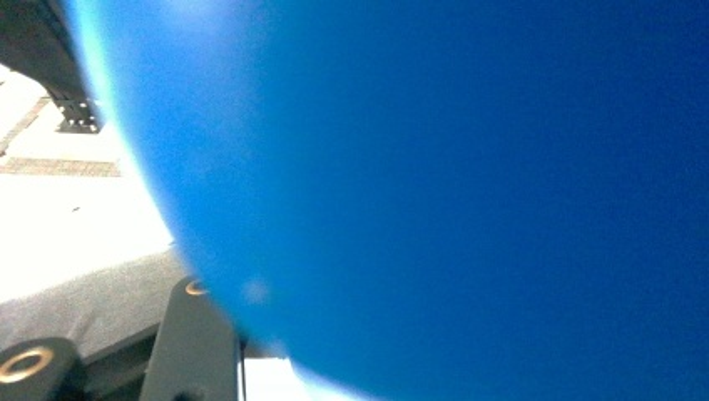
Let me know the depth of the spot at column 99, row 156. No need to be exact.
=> 136 cm.
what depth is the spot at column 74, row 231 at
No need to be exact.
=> 114 cm or so.
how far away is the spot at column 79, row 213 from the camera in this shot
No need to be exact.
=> 119 cm.
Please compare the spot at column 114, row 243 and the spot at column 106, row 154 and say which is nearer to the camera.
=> I'd say the spot at column 114, row 243.
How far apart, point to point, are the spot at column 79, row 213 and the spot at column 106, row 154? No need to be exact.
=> Around 28 cm, point to point.
